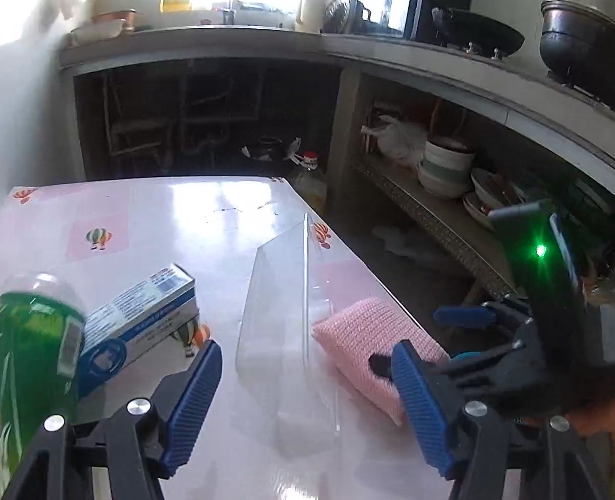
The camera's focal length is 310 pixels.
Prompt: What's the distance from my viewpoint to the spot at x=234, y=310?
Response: around 28.6 centimetres

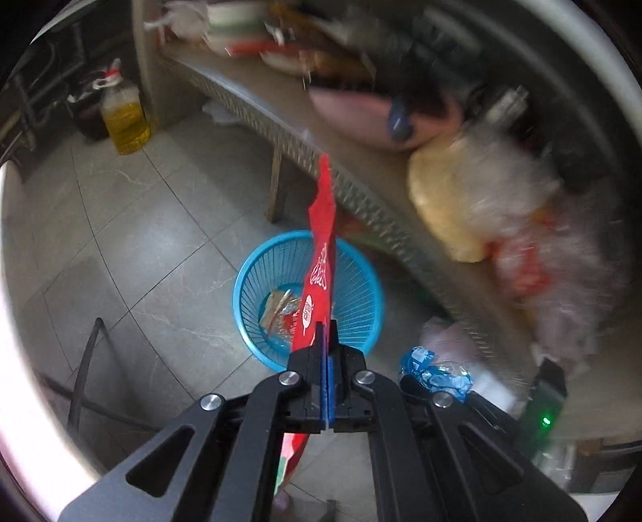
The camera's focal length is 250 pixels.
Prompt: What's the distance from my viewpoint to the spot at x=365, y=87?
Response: around 21.5 centimetres

